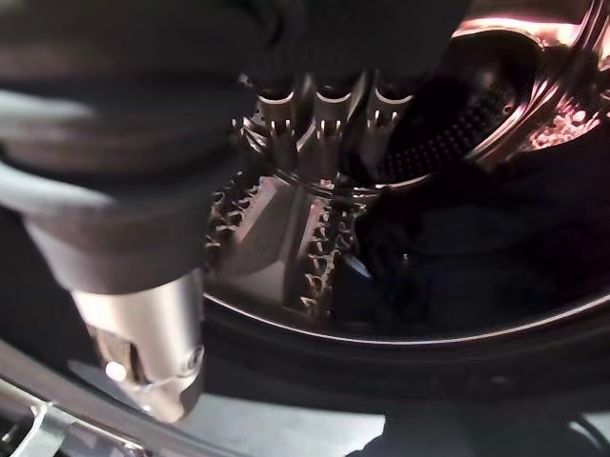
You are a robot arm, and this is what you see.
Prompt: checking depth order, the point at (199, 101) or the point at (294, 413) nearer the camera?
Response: point at (199, 101)

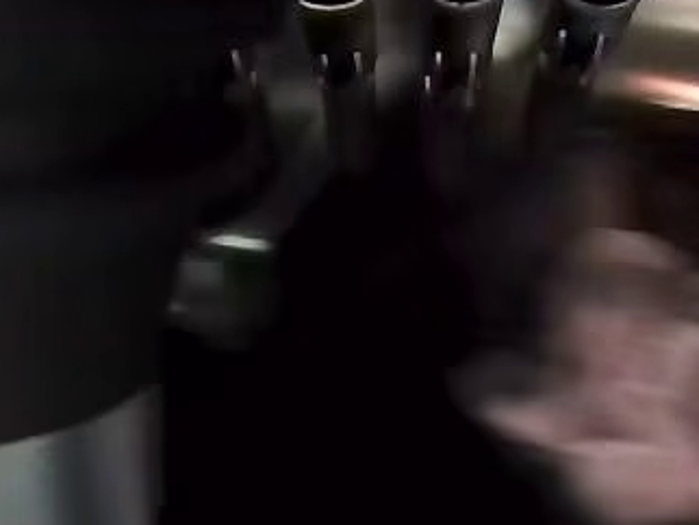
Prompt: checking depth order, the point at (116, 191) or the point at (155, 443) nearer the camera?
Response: point at (116, 191)

